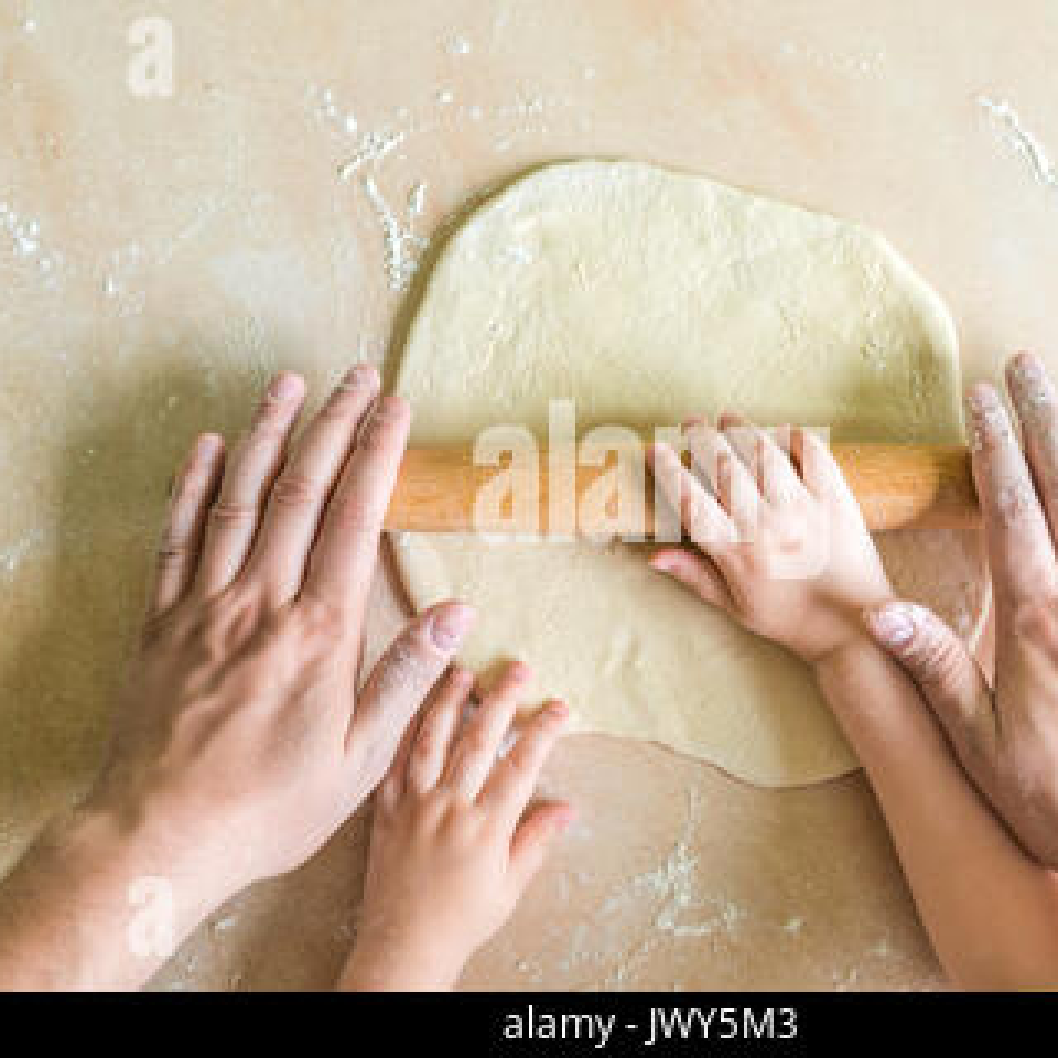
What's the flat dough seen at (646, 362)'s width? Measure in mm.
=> 200
